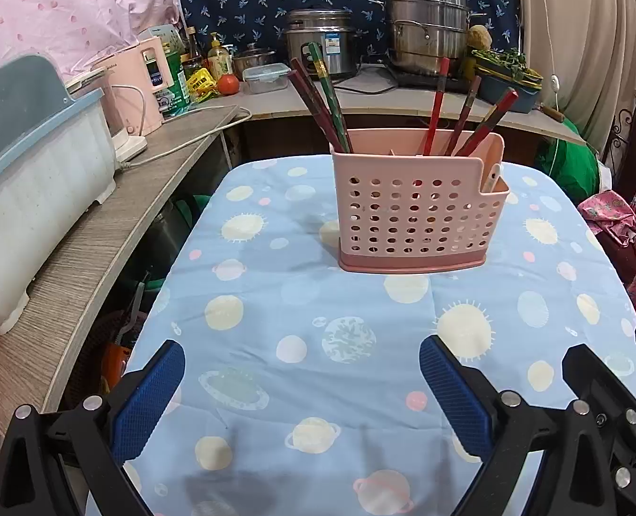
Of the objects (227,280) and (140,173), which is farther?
(140,173)

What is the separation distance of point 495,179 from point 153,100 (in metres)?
0.757

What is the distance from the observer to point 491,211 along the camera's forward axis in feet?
0.870

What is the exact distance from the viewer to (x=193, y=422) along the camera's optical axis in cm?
22.2

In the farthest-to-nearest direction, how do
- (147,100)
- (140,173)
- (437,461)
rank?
1. (147,100)
2. (140,173)
3. (437,461)

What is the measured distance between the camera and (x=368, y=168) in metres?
0.238

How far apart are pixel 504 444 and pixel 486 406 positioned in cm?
1.6

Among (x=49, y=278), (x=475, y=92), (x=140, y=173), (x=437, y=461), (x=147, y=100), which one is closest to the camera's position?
(x=437, y=461)

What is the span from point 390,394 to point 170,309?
0.262 metres

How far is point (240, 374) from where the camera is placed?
257mm

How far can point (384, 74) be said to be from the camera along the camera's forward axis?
2.962ft

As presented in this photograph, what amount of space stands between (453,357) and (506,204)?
417 mm

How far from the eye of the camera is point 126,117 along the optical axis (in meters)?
0.531

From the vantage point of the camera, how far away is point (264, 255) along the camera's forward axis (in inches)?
14.38

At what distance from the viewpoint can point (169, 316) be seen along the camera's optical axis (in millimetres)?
307

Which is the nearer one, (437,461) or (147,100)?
(437,461)

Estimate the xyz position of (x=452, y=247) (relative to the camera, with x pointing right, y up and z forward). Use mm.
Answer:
(152, 12, 302)

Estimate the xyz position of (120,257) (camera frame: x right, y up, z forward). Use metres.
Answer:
(-0.238, 0.000, 0.295)

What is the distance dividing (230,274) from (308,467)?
23.8cm

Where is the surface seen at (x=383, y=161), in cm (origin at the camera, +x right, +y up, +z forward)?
(5.6, 8.0, 23.1)

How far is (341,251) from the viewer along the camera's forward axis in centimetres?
34.5

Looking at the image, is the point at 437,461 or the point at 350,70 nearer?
the point at 437,461

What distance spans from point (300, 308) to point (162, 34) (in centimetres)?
120.2
